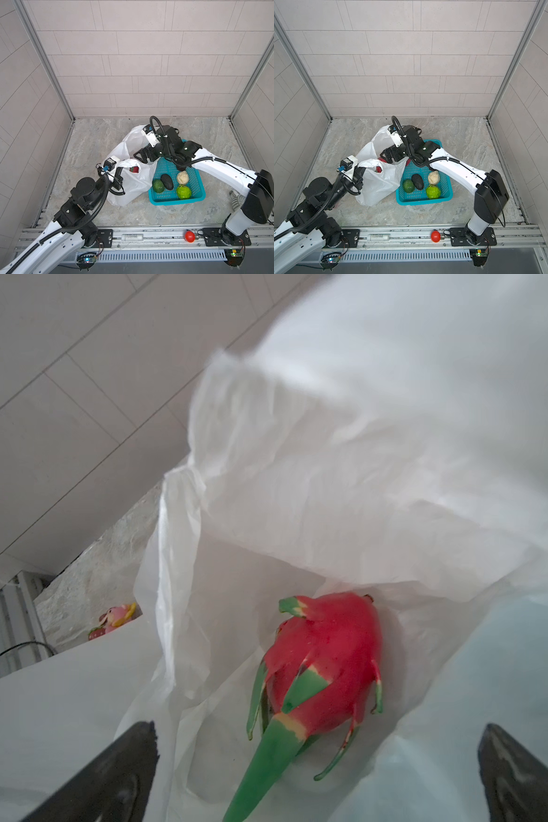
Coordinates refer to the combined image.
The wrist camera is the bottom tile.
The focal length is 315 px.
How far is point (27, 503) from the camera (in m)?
0.488
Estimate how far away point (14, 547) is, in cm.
50.7
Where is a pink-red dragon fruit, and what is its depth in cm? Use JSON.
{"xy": [327, 664], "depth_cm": 23.3}
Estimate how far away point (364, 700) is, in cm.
25.3
